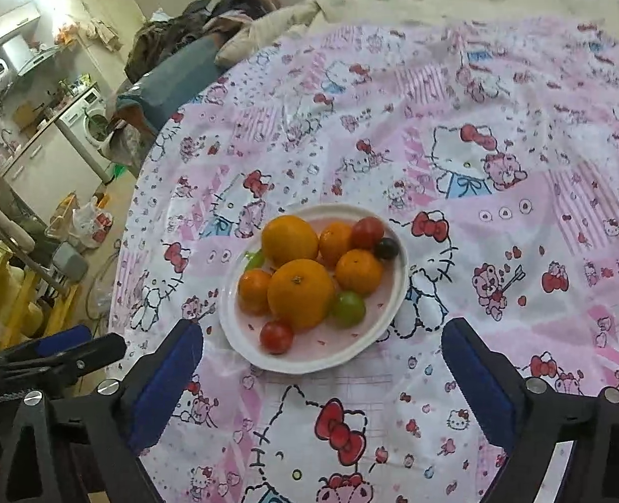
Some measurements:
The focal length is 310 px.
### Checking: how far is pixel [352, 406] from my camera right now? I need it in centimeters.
Looks like 23.1 cm.

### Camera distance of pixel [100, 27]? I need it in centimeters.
178.9 cm or so.

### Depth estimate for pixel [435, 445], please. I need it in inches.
6.8 in or so.

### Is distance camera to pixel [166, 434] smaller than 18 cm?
no

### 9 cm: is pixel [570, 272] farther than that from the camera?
yes

